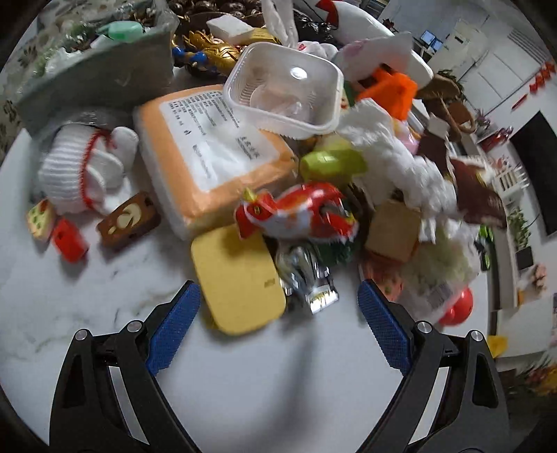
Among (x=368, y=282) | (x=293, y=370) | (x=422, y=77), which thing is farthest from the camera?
(x=422, y=77)

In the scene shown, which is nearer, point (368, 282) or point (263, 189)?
point (368, 282)

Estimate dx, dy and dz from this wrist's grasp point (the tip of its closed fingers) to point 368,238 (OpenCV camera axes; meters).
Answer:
(0.061, -0.027, 0.008)

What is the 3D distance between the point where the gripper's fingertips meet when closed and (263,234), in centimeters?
3.2

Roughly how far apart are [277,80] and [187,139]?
0.235 ft

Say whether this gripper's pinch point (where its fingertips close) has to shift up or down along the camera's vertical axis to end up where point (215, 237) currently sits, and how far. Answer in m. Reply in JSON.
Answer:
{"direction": "up", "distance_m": 0.028}

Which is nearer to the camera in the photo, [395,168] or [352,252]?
[395,168]

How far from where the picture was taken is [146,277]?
121mm

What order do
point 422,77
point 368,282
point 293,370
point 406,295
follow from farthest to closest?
1. point 422,77
2. point 406,295
3. point 293,370
4. point 368,282

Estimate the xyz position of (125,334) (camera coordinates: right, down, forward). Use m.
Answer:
(-0.059, 0.042, 0.058)

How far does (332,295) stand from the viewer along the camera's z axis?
131 millimetres

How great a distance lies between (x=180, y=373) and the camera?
105mm

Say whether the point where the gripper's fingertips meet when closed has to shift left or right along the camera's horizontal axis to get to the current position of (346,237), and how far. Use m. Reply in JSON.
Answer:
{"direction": "right", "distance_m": 0.042}

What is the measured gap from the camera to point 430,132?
0.388ft

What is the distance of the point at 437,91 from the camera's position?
24.5 cm

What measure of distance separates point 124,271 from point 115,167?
71 mm

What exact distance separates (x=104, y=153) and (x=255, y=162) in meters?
0.106

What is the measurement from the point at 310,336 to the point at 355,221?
8.6 cm

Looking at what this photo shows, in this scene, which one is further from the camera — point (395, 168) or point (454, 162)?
point (454, 162)

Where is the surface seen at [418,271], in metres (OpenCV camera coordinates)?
(0.120, 0.039, 0.155)

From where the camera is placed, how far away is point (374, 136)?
0.115 meters

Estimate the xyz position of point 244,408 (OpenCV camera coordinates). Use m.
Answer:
(-0.024, 0.125, 0.106)

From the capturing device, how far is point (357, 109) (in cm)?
11.7

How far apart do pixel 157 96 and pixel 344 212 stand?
0.162 metres

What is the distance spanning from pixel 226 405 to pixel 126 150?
18.5 cm

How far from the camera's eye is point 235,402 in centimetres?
10.6

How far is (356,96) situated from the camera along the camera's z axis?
0.134m
